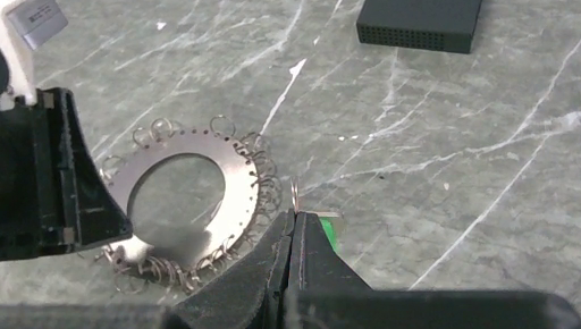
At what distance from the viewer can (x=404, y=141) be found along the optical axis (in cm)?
38.6

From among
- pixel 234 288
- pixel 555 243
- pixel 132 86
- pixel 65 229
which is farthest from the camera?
pixel 132 86

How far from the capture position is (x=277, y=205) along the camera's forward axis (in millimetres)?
385

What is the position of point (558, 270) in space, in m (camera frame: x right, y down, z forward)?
(0.173, 0.069, 0.307)

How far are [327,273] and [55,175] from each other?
245mm

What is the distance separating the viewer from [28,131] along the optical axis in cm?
28.3

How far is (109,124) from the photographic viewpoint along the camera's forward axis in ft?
1.571

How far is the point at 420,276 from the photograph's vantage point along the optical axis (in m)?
0.329

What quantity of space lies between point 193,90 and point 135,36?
0.385 ft

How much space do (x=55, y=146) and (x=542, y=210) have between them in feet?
1.044

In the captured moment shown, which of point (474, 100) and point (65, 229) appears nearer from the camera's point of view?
point (65, 229)

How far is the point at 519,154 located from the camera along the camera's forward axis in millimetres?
355

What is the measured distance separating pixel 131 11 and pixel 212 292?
539 mm

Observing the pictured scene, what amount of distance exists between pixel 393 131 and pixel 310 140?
0.225ft

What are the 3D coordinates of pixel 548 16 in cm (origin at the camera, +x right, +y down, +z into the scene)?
(22.5, -12.9, 41.3)

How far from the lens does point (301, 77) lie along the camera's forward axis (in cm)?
44.8

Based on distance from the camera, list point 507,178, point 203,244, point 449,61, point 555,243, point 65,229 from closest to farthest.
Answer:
point 65,229
point 555,243
point 507,178
point 203,244
point 449,61

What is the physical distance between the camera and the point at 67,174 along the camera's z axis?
0.297 m

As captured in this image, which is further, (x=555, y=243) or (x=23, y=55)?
(x=555, y=243)

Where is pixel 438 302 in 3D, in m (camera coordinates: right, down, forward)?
(0.010, 0.009, 0.033)

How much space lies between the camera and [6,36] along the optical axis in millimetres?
275

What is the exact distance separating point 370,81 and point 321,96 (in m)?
0.045

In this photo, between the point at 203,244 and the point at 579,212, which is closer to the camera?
the point at 579,212
